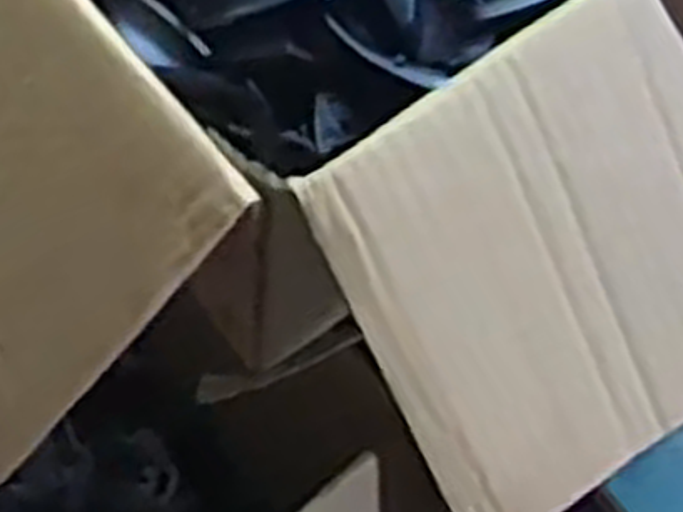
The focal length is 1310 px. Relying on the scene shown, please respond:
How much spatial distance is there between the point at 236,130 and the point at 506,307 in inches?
5.78

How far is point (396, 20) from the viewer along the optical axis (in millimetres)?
561

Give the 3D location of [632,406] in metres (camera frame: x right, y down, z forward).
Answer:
(0.109, 0.058, 0.532)

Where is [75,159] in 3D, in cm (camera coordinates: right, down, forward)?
(-9.6, -3.5, 46.9)

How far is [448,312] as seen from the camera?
1.574 ft

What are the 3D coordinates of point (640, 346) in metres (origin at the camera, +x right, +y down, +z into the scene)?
(0.110, 0.034, 0.525)

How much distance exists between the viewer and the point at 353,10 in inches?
22.04

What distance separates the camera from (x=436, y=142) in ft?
1.512

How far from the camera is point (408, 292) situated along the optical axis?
469 millimetres

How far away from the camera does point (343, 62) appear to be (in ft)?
1.852

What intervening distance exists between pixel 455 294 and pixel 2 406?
177mm

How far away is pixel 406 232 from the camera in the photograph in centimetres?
46.3

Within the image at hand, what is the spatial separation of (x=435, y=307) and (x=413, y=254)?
23 millimetres

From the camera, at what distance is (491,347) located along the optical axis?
49.2 cm

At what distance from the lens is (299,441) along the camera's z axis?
101.2 cm
